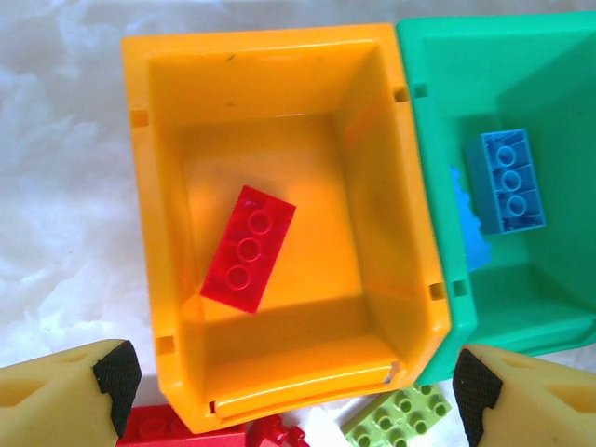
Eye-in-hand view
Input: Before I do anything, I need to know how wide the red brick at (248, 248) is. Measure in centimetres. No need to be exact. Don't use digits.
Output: Three centimetres.
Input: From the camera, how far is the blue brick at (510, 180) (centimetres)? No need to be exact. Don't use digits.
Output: Twenty-three centimetres.
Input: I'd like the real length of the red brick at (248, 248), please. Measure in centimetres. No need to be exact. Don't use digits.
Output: Six centimetres.
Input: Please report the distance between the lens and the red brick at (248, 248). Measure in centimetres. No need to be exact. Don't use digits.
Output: Twenty centimetres.
